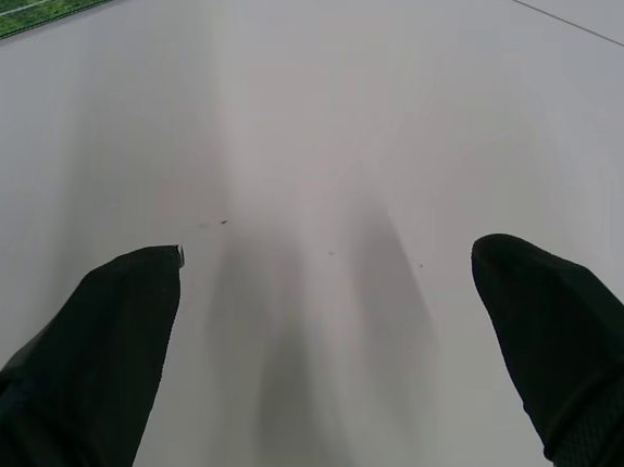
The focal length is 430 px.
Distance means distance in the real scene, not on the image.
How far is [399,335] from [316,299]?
26 millimetres

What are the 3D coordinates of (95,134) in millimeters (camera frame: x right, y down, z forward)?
(-78, -36, 153)

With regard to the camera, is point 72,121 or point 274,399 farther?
point 72,121

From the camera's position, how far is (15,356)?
6.1 centimetres

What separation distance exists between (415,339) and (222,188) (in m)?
0.08

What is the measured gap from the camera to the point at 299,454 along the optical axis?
10.3cm

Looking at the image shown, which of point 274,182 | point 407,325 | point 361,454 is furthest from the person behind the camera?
point 274,182

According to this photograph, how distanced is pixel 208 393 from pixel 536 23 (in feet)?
0.89

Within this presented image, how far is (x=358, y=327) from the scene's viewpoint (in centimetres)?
12.4

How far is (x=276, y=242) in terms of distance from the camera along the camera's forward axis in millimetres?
136

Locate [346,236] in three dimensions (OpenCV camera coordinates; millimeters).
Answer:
(11, 1, 141)

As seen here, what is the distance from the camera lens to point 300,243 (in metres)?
0.14

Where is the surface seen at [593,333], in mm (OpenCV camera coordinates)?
(41, 15, 62)

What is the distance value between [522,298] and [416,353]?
48mm

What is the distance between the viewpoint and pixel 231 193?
146 mm

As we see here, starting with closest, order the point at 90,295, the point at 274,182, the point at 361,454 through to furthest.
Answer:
1. the point at 90,295
2. the point at 361,454
3. the point at 274,182

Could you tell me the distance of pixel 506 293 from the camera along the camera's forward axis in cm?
8.5

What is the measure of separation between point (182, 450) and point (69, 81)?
146mm

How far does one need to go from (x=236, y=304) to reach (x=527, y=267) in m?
0.08

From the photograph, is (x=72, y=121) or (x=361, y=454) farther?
(x=72, y=121)

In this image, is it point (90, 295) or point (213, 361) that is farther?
point (213, 361)

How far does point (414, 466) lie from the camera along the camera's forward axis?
104 millimetres

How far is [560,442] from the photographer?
7.0cm
